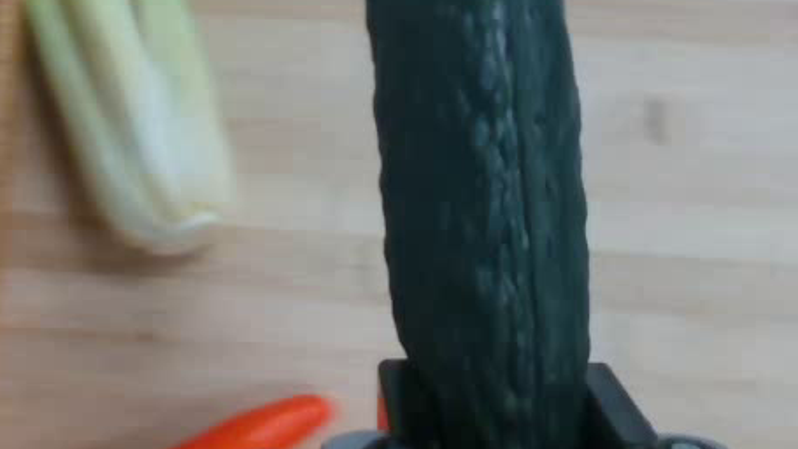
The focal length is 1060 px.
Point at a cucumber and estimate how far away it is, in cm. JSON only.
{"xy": [479, 125], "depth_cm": 14.7}
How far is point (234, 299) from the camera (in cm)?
42.7
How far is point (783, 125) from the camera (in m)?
0.449
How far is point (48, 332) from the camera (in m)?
0.423
